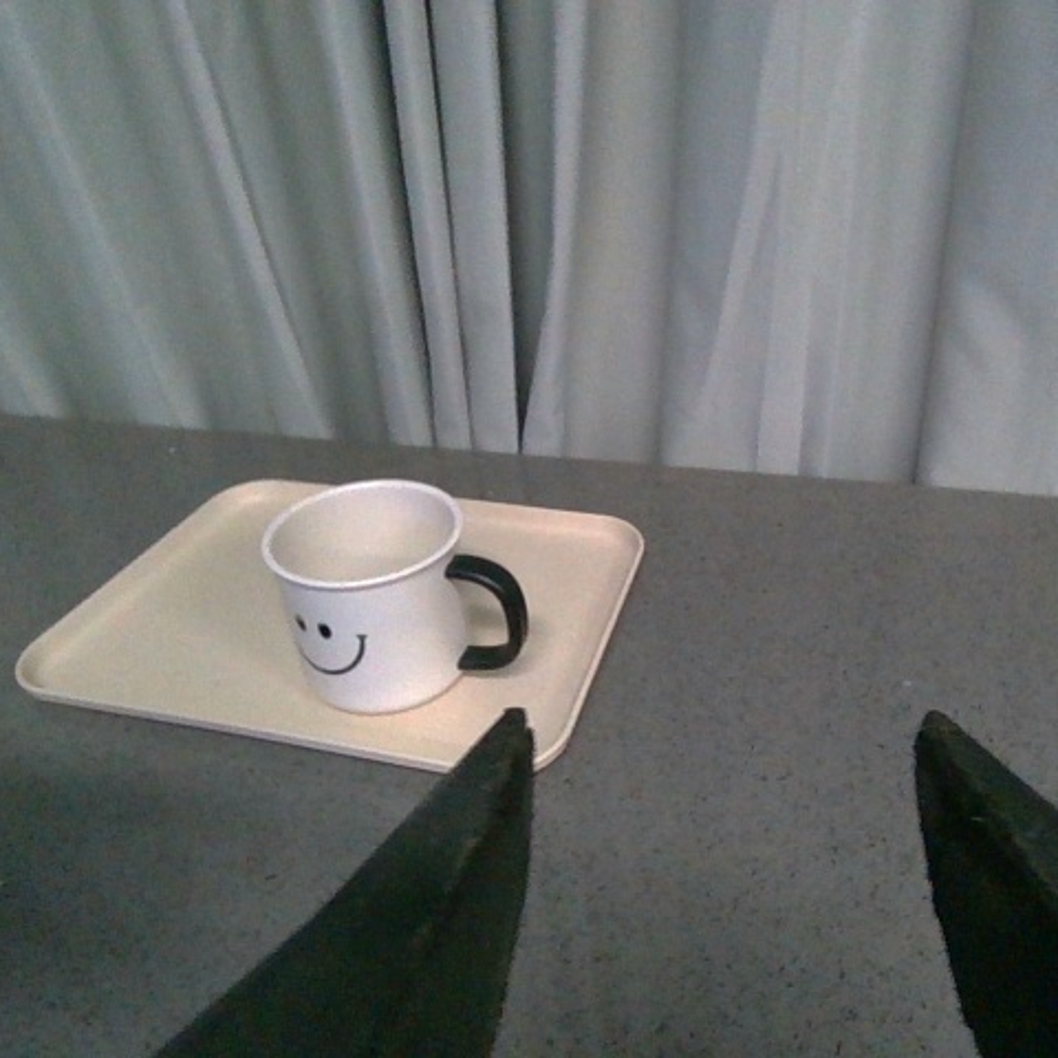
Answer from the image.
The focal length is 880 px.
1. With the gripper opened to 5cm, will the mug at (366, 655) fit between the fingers? Yes or no?
No.
